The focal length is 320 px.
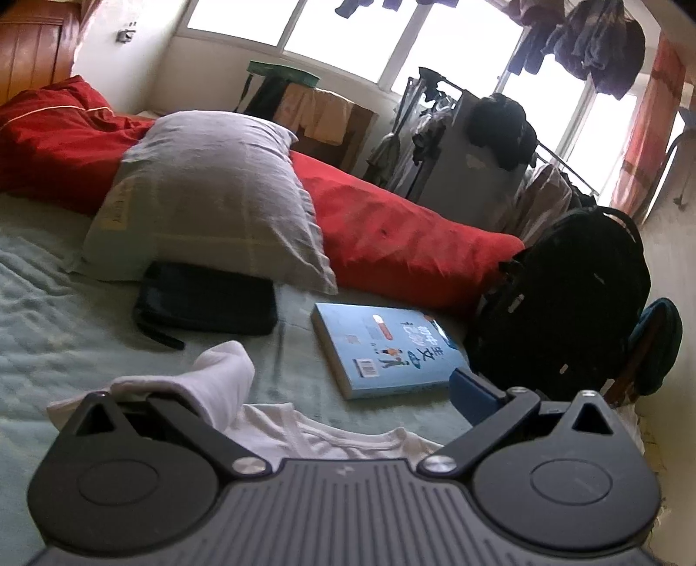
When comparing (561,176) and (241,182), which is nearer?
(241,182)

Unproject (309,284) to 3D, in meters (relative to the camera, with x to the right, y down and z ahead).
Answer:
(-0.058, -0.015, 0.524)

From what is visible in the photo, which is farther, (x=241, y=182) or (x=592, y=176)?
(x=592, y=176)

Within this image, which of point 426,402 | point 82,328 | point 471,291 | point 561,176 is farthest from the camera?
point 561,176

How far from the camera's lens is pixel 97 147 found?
0.525 metres

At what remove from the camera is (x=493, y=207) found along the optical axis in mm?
1736

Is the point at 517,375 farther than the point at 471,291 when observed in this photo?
No

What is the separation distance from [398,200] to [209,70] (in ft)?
6.005

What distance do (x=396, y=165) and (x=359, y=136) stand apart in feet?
1.019

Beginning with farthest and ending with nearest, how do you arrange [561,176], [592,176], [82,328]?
[592,176] → [561,176] → [82,328]

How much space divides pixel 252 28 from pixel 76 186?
1990 millimetres

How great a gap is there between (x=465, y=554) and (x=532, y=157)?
6.452 feet

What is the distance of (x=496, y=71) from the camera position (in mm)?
1856

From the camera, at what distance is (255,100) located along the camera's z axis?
1414 millimetres

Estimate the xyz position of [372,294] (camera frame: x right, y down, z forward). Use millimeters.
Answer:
(57, 3, 676)

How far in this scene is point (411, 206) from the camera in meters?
0.942

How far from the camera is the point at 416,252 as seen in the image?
2.396 feet

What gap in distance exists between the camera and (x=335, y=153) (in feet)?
5.246

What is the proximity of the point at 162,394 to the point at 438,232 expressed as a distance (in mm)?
846

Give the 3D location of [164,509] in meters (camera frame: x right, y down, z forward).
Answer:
(-0.033, 0.039, 0.042)

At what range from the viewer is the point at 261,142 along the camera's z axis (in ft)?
2.083

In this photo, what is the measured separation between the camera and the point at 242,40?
1.631 meters

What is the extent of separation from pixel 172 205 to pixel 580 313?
75.3cm
